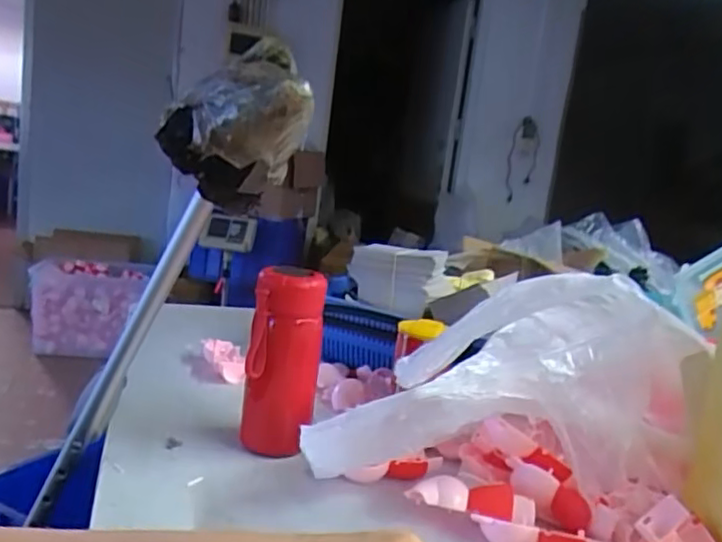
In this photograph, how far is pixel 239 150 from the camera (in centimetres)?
45.4

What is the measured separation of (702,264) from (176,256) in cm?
92.2

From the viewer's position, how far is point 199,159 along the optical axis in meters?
0.47

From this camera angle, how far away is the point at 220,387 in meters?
0.79

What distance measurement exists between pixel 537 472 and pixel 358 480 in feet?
0.53

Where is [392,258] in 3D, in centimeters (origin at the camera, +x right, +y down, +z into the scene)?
(4.3, -1.7, 87.9)

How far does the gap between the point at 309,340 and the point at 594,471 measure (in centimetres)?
28.8

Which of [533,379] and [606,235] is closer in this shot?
[533,379]

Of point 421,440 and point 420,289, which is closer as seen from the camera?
point 421,440

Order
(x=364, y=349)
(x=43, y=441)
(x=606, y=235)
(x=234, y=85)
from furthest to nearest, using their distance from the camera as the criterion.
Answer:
(x=43, y=441) → (x=606, y=235) → (x=364, y=349) → (x=234, y=85)

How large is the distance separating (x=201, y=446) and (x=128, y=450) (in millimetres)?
68

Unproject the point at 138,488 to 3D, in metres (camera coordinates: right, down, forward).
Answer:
(-0.197, 0.192, 0.564)

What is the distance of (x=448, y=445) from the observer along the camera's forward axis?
2.124 feet

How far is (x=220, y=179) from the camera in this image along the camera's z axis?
486mm

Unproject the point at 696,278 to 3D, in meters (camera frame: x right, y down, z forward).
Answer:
(0.578, 0.013, 1.101)

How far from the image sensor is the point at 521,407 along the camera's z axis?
0.49 meters

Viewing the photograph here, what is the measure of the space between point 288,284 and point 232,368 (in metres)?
0.26

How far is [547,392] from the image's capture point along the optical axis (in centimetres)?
48.4

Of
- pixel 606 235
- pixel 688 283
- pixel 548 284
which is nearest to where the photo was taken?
pixel 548 284

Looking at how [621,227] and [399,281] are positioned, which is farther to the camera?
[621,227]

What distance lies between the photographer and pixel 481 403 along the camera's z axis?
19.24 inches

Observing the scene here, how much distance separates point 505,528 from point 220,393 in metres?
0.40

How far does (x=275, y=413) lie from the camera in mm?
706
